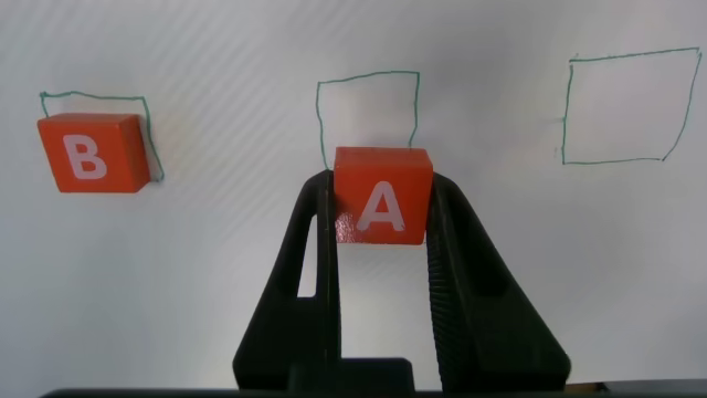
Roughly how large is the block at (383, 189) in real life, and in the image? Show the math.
Real size ≈ 3.0 cm
Edges: (383, 148), (383, 243)
Size in pixels = 243 - 148 = 95 px
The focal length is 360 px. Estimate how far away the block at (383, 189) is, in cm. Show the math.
Distance from the camera = focal length * real size / size in pixels = 360 * 3.0 / 95 = 11.4 cm
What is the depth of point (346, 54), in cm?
14.1
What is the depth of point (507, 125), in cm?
15.8
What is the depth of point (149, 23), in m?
0.132
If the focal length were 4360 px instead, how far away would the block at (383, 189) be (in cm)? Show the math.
Distance from the camera = focal length * real size / size in pixels = 4360 * 3.0 / 95 = 137.7 cm
